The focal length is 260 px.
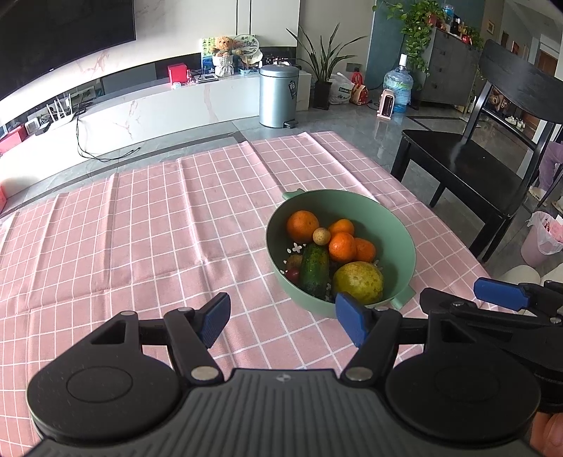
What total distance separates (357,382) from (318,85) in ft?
7.136

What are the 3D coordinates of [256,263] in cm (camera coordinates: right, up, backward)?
(-4.0, -4.2, -39.3)

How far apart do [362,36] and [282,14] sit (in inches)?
29.16

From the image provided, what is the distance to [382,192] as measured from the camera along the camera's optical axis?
0.535 metres

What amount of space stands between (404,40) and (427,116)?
0.869 meters

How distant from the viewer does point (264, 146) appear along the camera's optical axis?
640 millimetres

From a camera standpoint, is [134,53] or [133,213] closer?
[133,213]

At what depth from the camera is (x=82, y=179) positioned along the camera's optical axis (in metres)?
1.223

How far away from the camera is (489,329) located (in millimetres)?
86

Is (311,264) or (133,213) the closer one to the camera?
(311,264)

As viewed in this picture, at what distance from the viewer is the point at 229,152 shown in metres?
0.614

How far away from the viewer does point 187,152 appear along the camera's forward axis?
1401mm

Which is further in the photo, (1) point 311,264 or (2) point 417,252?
(2) point 417,252

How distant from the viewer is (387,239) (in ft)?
1.239

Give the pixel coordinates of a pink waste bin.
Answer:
(542,239)

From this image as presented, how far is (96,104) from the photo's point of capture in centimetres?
130.9

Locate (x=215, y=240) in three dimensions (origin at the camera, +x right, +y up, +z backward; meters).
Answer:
(-0.111, -0.008, -0.420)

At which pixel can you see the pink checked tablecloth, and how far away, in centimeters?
(140, 228), 43.0 centimeters

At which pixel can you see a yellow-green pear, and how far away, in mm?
(357,282), 309 mm

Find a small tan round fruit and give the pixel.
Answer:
(321,236)

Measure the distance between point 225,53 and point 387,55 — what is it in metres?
1.683

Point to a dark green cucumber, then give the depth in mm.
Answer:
(314, 269), 304 mm

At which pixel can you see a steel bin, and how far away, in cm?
(278, 95), 147.8 cm
